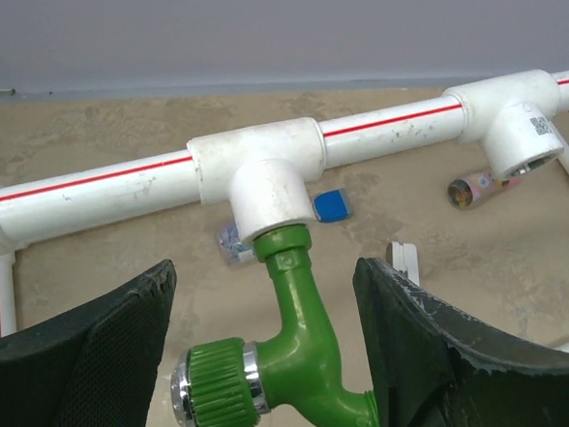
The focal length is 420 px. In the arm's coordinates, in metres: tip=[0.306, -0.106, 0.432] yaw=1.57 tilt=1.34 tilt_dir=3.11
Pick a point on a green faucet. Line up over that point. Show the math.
Green faucet: at (305, 325)
Spot straight below the gripper: (250, 384)
Gap right in the picture ≈ 0.016 m
Gap up in the picture ≈ -0.010 m, after correcting for the viewing angle (in raw pixels, the point is above the landing spot)
Picture right, in the arm's axes = (cos(yaw), sin(yaw)) = (cos(1.57), sin(1.57)) = (0.001, 1.000)
Picture up, in the arm's axes = (-sin(yaw), cos(yaw)) = (-1.000, 0.001)
Move = gap right · picture right + gap up · picture up = 0.016 · (0.001, 1.000) + (-0.010) · (-1.000, 0.001) = (0.010, 0.016) m
New position = tip + move = (0.306, -0.106) + (0.010, 0.016) = (0.316, -0.090) m
Length of the move = √(0.010² + 0.016²) = 0.019 m
Lined up before moving (within 0.02 m)? 0.019 < 0.02, so yes
